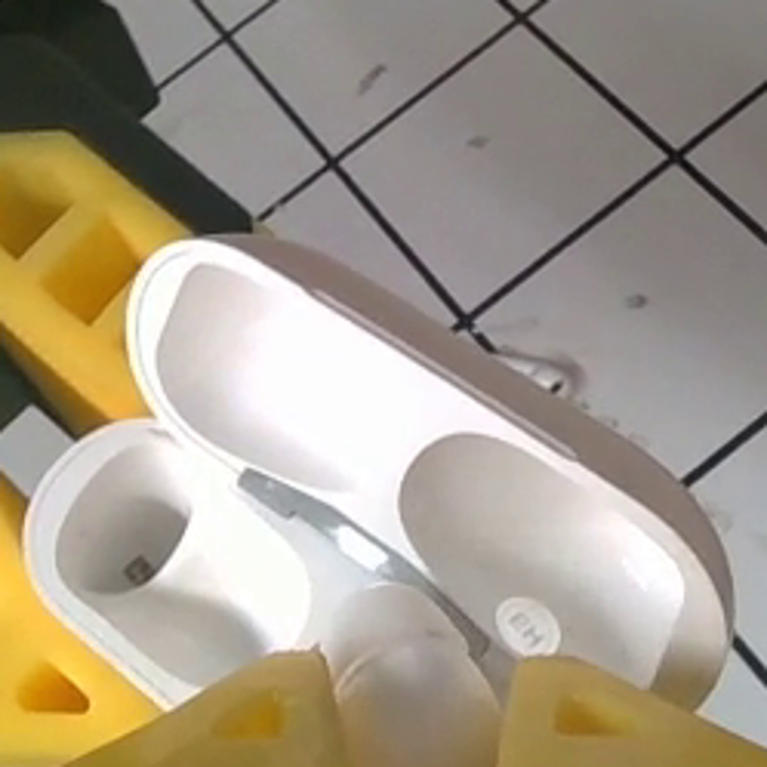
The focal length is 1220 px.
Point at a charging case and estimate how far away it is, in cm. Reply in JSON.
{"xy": [315, 401], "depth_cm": 10.7}
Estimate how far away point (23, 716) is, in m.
0.11
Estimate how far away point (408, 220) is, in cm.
48.2
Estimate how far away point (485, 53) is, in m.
0.51
